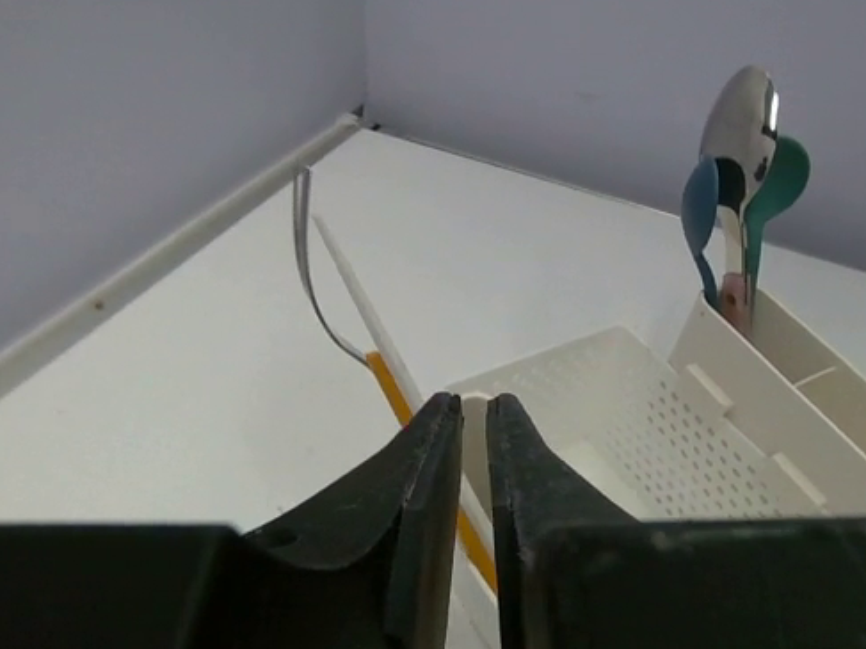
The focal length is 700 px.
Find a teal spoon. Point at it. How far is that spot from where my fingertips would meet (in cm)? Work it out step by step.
Where the fingertips would meet: at (472, 404), depth: about 14.9 cm
Teal spoon: at (788, 175), depth: about 33.1 cm
Ahead = object depth - fingertip depth = 33.1 - 14.9 = 18.2 cm
Right of the fingertips: about 14.4 cm
Down from the fingertips: about -8.9 cm
Straight-line distance = sqrt(ahead^2 + right^2 + down^2) = sqrt(18.2^2 + 14.4^2 + (-8.9)^2) = 24.9 cm
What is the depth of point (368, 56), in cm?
78.8
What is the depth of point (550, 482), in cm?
9.5
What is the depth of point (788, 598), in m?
0.032
